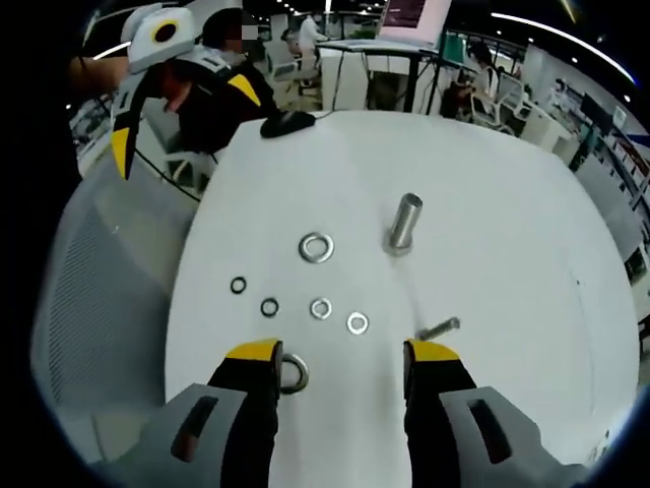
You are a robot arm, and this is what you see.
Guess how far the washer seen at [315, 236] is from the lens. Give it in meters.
0.222 meters.
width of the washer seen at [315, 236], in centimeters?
3.5 centimeters.
